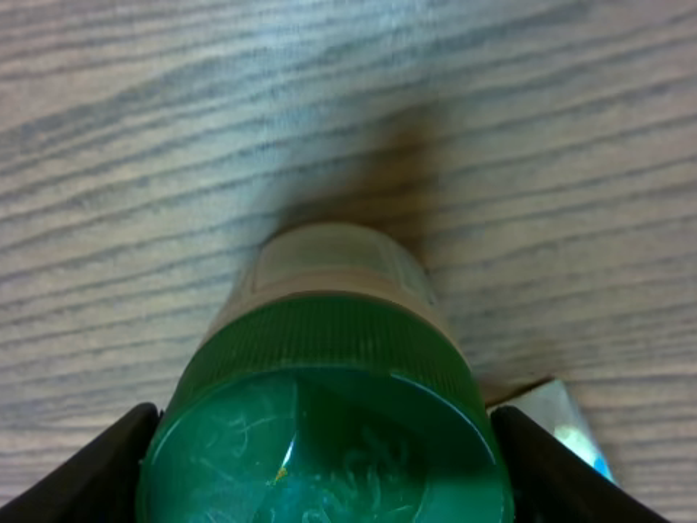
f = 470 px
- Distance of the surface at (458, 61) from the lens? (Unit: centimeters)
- 13.4 cm.
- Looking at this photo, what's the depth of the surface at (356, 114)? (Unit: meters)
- 0.139 m.
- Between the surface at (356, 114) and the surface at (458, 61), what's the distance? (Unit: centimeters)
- 3.2 cm.
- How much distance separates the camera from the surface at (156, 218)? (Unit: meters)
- 0.152 m.
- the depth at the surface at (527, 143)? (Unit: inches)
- 5.5 in.
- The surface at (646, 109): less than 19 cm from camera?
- Yep.
